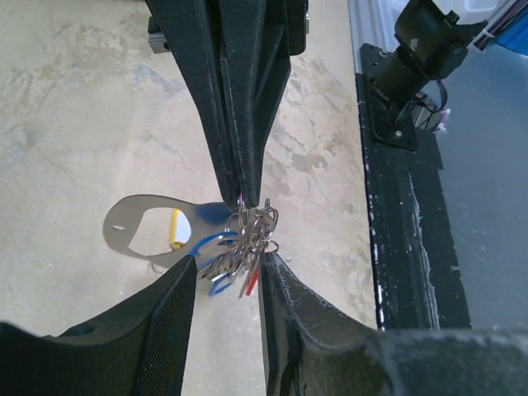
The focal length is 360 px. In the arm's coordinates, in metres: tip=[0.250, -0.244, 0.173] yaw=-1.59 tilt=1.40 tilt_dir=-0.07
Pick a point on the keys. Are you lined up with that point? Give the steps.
Keys: pixel (246, 247)
Spot straight below the gripper: (226, 266)
Error right in the image ≈ 0.006 m
Error up in the image ≈ 0.006 m
Image right, in the arm's axes = (cos(yaw), sin(yaw)) = (cos(-1.59), sin(-1.59)) = (-0.019, -1.000)
Image up, in the arm's axes = (-sin(yaw), cos(yaw)) = (1.000, -0.019)
Move = error right × image right + error up × image up = 0.006 × (-0.019, -1.000) + 0.006 × (1.000, -0.019) = (0.006, -0.006) m
Goal = tip + move = (0.250, -0.244) + (0.006, -0.006) = (0.256, -0.250) m
Length of the move = √(0.006² + (-0.006)²) = 0.008 m
Lined up (within 0.02 m)? 0.008 < 0.02, so yes
